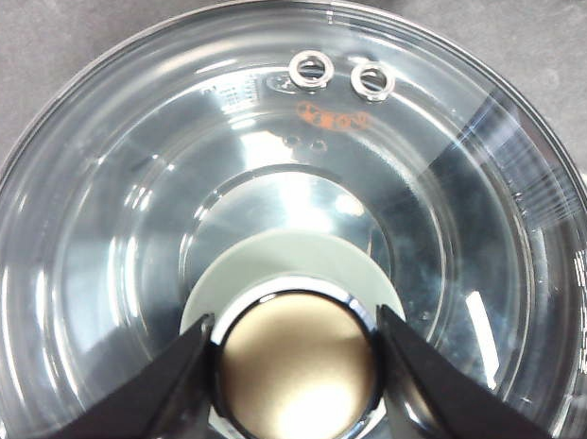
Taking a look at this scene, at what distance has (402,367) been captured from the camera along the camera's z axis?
0.08 meters

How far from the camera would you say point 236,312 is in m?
0.09

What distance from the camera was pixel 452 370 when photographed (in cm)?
7.4

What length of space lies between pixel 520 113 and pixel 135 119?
0.519 feet

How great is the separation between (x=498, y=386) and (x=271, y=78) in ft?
0.56

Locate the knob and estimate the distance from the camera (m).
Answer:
(298, 368), 0.083 m

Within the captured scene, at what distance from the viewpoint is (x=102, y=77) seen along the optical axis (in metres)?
0.17

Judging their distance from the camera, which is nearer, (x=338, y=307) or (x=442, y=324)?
(x=338, y=307)

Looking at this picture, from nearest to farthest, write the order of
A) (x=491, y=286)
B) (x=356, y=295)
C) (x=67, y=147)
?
(x=356, y=295), (x=67, y=147), (x=491, y=286)

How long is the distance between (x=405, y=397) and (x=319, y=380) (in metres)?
0.02

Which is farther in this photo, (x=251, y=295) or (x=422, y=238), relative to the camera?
(x=422, y=238)

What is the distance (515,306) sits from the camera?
19.5 centimetres

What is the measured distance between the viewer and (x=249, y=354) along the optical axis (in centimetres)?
8.5

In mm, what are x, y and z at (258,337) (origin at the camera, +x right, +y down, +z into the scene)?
(-7, 23, 86)

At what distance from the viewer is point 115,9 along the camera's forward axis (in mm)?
298

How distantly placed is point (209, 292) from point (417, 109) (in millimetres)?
124

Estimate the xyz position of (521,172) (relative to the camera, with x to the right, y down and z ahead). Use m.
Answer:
(0.097, -0.020, 0.181)

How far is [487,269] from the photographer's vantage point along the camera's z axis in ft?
0.69
